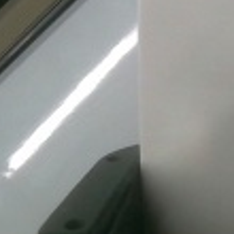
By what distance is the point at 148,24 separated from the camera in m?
0.094

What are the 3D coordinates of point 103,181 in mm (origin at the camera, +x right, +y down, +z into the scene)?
(-2, 12, 89)

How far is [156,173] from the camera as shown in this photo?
9.4 centimetres

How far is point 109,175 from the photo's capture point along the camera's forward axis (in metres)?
0.091

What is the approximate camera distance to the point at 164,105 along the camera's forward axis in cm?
9.3

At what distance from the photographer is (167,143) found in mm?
93

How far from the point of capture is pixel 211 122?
90mm

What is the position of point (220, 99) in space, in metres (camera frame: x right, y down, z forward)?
(0.020, -0.004, 0.090)

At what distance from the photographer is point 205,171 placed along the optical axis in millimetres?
91

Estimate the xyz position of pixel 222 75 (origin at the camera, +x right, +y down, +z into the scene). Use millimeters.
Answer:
(20, -8, 90)

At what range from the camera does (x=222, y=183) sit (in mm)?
90

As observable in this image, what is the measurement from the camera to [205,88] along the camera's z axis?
91 millimetres
